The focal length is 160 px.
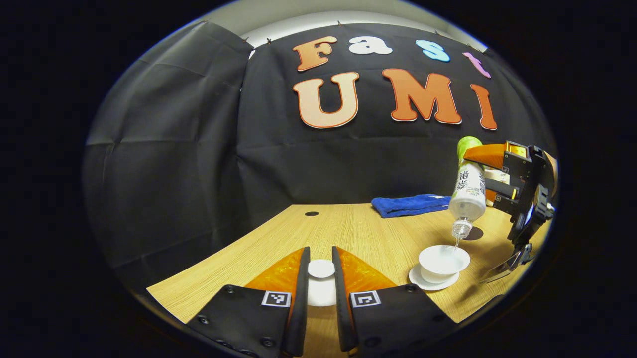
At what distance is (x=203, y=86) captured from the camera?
431mm

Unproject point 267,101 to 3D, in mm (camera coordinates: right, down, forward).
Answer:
(-262, -458, 686)

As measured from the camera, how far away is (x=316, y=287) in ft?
0.27

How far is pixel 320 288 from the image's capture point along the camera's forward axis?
0.08 m

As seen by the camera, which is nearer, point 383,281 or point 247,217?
point 383,281

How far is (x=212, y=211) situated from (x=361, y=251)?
22.87 inches

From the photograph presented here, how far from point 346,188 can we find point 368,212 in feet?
0.52

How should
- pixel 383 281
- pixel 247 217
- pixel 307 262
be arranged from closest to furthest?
pixel 383 281 < pixel 307 262 < pixel 247 217

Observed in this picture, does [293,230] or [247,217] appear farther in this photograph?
[247,217]

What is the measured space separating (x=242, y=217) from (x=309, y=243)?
48.9 cm

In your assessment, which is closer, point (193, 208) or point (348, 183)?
point (193, 208)

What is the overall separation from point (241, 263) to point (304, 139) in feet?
1.96

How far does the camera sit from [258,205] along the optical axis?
774 mm

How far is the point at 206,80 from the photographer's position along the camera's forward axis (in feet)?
1.43

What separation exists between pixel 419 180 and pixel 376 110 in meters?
0.40

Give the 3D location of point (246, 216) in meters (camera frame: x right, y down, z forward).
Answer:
(-0.371, 0.207, 0.738)

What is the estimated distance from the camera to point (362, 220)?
20.78 inches

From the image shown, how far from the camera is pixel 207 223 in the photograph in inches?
19.95

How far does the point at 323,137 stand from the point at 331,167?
0.16 m

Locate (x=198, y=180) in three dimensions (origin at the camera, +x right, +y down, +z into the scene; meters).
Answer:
(-0.466, -0.003, 0.490)

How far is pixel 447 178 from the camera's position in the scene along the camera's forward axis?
56.3cm

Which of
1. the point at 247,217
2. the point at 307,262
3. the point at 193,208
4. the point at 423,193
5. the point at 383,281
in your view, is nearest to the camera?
the point at 383,281

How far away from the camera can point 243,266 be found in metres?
0.26
